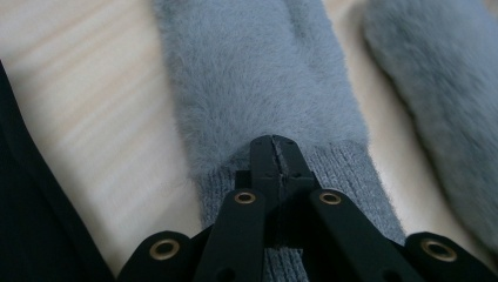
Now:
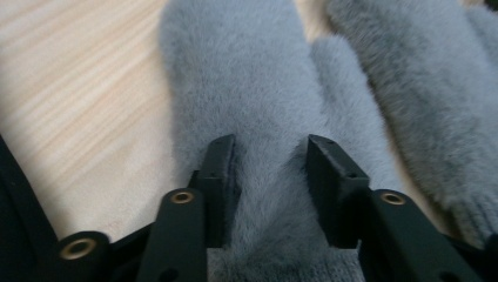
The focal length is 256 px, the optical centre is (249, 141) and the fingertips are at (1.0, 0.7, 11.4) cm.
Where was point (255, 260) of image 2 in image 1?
out of view
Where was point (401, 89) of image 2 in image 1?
[450, 129]
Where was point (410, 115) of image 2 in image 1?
[458, 155]
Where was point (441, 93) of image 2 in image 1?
[494, 137]
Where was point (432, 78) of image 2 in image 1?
[486, 121]
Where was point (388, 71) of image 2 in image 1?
[436, 108]
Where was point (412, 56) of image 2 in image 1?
[464, 97]
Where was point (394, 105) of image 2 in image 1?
[439, 140]
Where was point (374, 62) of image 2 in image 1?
[420, 98]
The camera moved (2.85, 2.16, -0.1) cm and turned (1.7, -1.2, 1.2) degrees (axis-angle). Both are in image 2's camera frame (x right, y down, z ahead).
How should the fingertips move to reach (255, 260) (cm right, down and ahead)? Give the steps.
Match in image 1: out of view, so can't triangulate
Depth ≈ 9.0 cm
Right of the camera = (x - centre x) · depth / focal length = (255 - 249) · 9.0 / 256 = 0.2 cm
Down from the camera = (y - centre y) · depth / focal length = (260 - 141) · 9.0 / 256 = 4.2 cm
From the fingertips = (right, down, depth) - fingertips = (0.2, 4.2, 9.0) - (1.0, 0.7, 11.4) = (-0.8, 3.5, -2.4) cm
Between the fingers? no
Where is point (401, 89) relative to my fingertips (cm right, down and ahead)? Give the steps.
Match in image 1: (450, 129)
Lens distortion: small
Corrected for the turn = (450, 129) rotated by (-1.7, 1.2, -1.2) degrees = (458, 132)
Disparity in x = 458 - 401 = 57 px
Pixels from centre = 458 - 249 = 209 px
Depth = (focal length · move right - pixels from centre · move ahead) / disparity = (256 · 2.85 - 209 · (-0.1)) / 57 = (729.6 - (-20.9)) / 57 = 750.5 / 57 = 13.2 cm
Right of the camera = (x - centre x) · depth / focal length = (401 - 249) · 13.2 / 256 = 7.8 cm
Down from the camera = (y - centre y) · depth / focal length = (89 - 141) · 13.2 / 256 = -2.7 cm
From the fingertips = (right, down, depth) - fingertips = (7.8, -2.7, 13.2) - (1.0, 0.7, 11.4) = (6.8, -3.4, 1.8) cm
Between the fingers? no
